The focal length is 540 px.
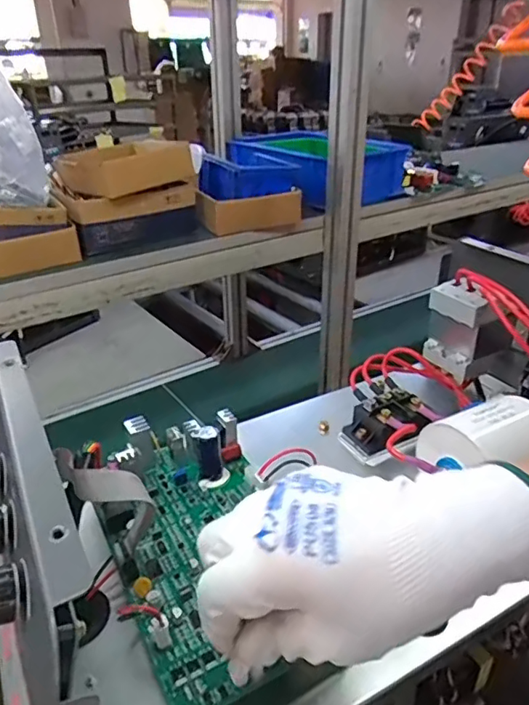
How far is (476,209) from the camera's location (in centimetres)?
108.9

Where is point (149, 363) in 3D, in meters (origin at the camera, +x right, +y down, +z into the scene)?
(-0.293, 0.027, 1.374)

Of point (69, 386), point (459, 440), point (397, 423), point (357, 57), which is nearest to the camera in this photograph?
point (459, 440)

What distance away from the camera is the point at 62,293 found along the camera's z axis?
677mm

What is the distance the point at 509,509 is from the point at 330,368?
0.776 meters

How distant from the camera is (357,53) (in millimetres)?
730

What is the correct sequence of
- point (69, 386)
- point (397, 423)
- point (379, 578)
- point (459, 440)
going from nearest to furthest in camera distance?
point (379, 578), point (459, 440), point (397, 423), point (69, 386)

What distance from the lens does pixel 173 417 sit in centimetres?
107.5

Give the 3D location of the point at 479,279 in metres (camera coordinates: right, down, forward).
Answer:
(0.185, -0.063, 0.465)

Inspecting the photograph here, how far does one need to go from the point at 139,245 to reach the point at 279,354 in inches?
22.53

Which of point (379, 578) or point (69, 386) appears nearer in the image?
point (379, 578)

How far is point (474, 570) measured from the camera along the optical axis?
0.210m

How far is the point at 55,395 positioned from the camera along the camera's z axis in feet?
4.325

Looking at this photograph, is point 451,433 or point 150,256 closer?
point 451,433

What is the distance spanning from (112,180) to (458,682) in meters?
0.636

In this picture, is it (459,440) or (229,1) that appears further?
(229,1)

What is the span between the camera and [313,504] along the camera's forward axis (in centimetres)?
23.2

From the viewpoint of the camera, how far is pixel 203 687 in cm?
27.5

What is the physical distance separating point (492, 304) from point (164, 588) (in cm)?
33.4

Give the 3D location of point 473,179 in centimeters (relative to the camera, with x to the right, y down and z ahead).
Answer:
(40.4, -33.5, 104.4)

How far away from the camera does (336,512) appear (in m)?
0.227

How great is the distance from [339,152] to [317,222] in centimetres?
12.1

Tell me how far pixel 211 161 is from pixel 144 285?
235 mm
